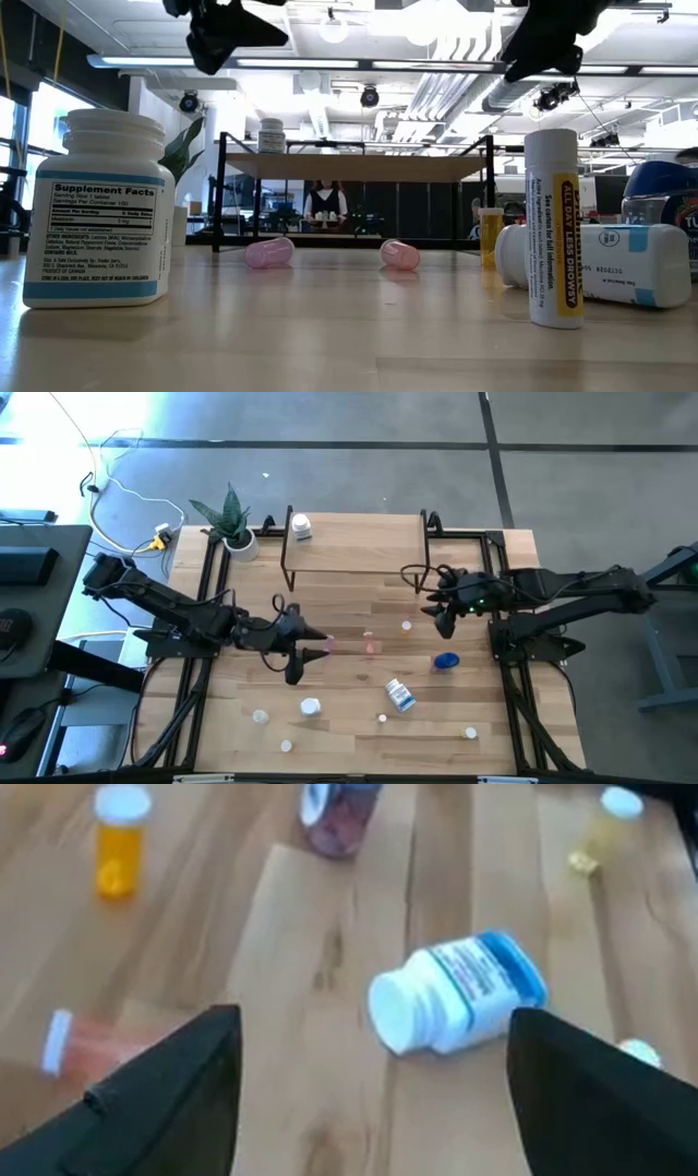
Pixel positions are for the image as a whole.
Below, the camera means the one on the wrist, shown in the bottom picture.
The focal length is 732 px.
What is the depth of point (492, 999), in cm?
36.7
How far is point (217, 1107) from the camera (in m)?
0.09
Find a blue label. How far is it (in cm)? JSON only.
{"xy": [453, 992], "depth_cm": 36.3}
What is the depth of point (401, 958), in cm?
42.3
